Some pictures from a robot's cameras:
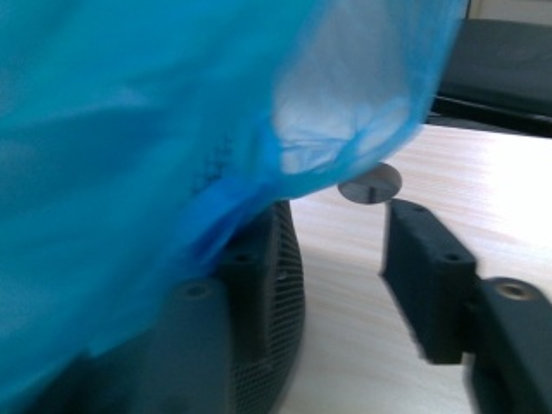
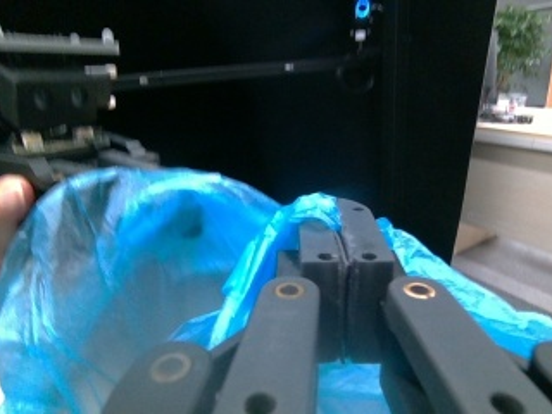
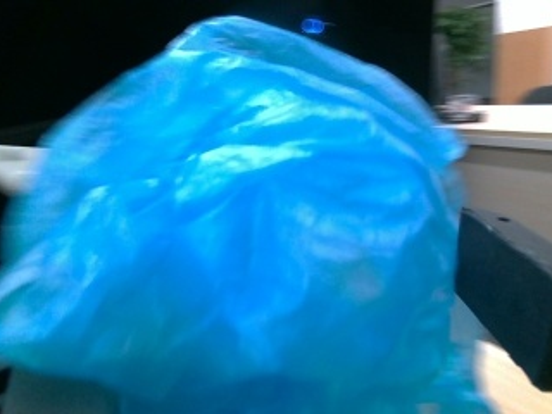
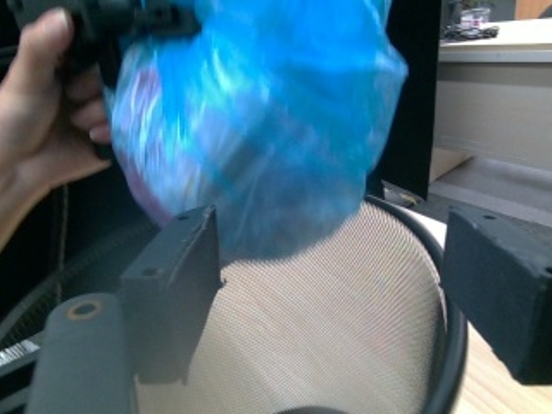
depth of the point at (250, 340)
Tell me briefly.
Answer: Somewhere near 51.2 cm.
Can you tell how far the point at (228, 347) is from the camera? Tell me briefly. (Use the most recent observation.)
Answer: About 51.1 cm.
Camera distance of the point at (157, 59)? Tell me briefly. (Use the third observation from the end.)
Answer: That's 120.2 cm.
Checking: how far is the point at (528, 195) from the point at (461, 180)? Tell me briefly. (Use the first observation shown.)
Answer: They're about 4.5 cm apart.
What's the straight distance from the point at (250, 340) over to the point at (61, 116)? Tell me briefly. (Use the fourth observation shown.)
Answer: Looks like 36.7 cm.
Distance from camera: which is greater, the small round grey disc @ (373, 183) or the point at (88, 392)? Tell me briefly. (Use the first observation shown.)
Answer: The small round grey disc @ (373, 183), I'd say.
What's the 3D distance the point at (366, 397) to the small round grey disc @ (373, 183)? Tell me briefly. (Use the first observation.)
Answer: They're about 15.9 cm apart.
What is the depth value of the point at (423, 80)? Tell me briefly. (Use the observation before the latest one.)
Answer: Roughly 136.0 cm from the viewpoint.
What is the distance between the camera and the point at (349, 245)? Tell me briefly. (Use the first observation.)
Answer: The camera is 25.0 cm from the point at (349, 245).
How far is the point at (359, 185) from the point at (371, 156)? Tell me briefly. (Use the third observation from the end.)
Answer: roughly 15.1 cm
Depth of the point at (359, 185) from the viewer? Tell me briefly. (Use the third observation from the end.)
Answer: 178.5 cm, roughly.
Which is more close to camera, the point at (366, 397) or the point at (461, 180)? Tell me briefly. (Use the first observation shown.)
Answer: The point at (366, 397) is nearer.
